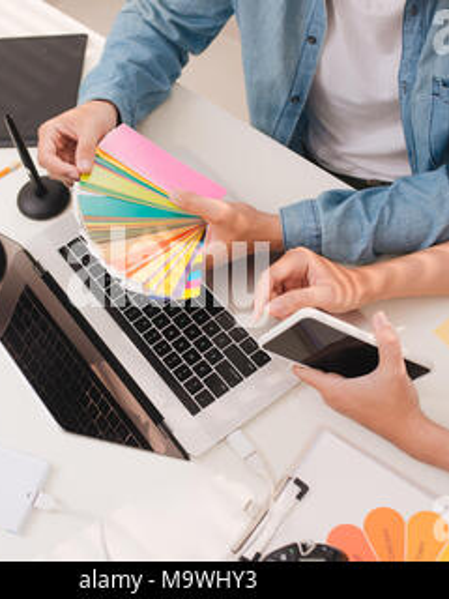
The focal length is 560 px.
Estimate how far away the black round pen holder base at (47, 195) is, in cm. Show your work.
Opposite edges: (16, 198), (71, 198)
Physical span ≈ 8.9 cm
Span in pixels = 71 − 16 = 55 px
Depth = focal length × physical span / span in pixels = 560 × 8.9 / 55 = 90.6 cm
